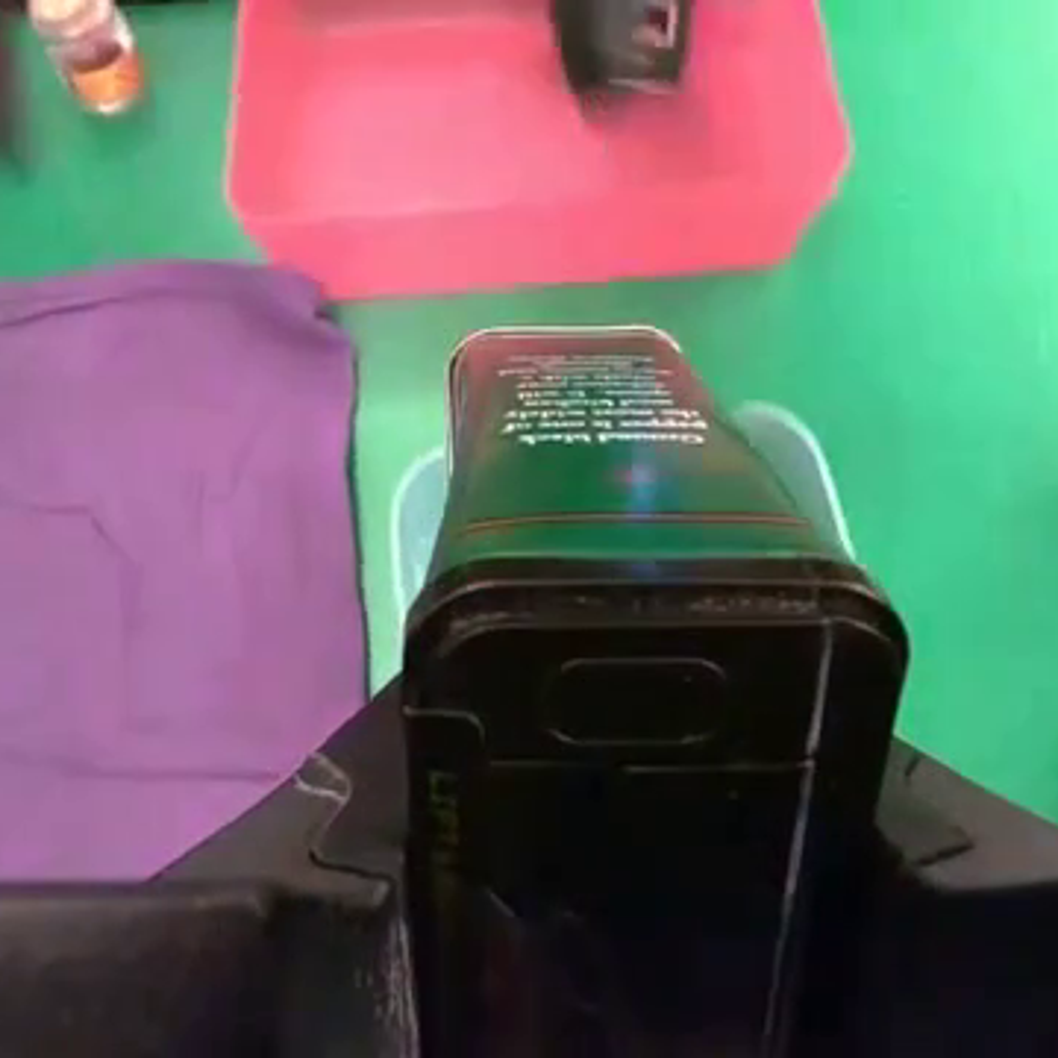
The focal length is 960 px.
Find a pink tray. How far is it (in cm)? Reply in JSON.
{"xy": [433, 177], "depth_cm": 46.9}
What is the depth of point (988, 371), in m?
0.418
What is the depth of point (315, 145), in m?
0.477
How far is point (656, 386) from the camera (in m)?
0.098
